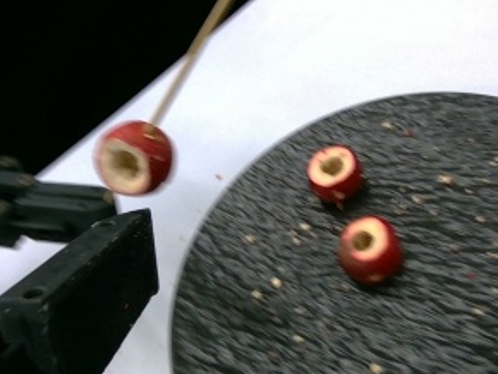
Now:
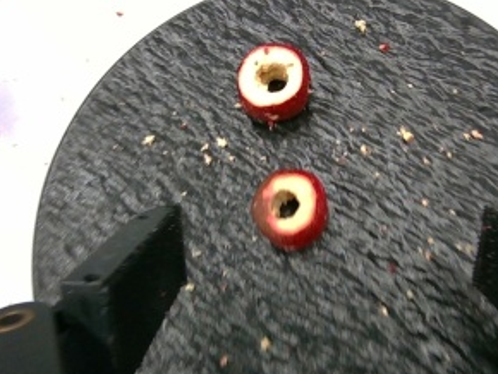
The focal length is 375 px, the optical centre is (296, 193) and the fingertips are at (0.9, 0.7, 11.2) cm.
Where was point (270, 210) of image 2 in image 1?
[351, 247]
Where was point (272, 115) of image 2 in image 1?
[338, 193]
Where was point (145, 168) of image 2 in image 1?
[250, 256]
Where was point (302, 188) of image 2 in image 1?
[374, 225]
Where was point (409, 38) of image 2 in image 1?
[425, 121]
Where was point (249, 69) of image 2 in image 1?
[315, 165]
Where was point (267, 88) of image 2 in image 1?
[330, 176]
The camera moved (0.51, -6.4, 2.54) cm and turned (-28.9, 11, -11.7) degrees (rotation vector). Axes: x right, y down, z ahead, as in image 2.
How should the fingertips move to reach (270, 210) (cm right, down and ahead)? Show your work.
Match in image 1: (351, 247)
Lens distortion: small
Corrected for the turn = (351, 247) rotated by (28.9, -11, 11.7) degrees = (286, 56)
Shift in y = 56 - 210 = -154 px
Pixels from centre = 56 - 193 = -137 px
Depth = (focal length · move down - pixels from centre · move ahead) / shift = (375 · (-6.4) - (-137) · 2.54) / (-154) = (-2400 - (-347.98)) / (-154) = -2052.02 / (-154) = 13.3 cm
Right of the camera = (x - centre x) · depth / focal length = (270 - 296) · 13.3 / 375 = -0.9 cm
Down from the camera = (y - centre y) · depth / focal length = (210 - 193) · 13.3 / 375 = 0.6 cm
From the fingertips = (right, down, depth) - fingertips = (-0.9, 0.6, 13.3) - (0.9, 0.7, 11.2) = (-1.8, -0.1, 2.1) cm
Between the fingers? no
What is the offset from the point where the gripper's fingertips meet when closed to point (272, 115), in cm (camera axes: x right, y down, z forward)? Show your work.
Match in image 1: (338, 193)
Lens distortion: small
Corrected for the turn = (338, 193) rotated by (28.9, -11, 11.7) degrees = (286, -10)
Shift in y = -10 - 115 = -125 px
Pixels from centre = -10 - 193 = -203 px
Depth = (focal length · move down - pixels from centre · move ahead) / shift = (375 · (-6.4) - (-203) · 2.54) / (-125) = (-2400 - (-515.62)) / (-125) = -1884.38 / (-125) = 15.1 cm
Right of the camera = (x - centre x) · depth / focal length = (272 - 296) · 15.1 / 375 = -1.0 cm
Down from the camera = (y - centre y) · depth / focal length = (115 - 193) · 15.1 / 375 = -3.1 cm
From the fingertips = (right, down, depth) - fingertips = (-1.0, -3.1, 15.1) - (0.9, 0.7, 11.2) = (-1.9, -3.8, 3.9) cm
Between the fingers? no
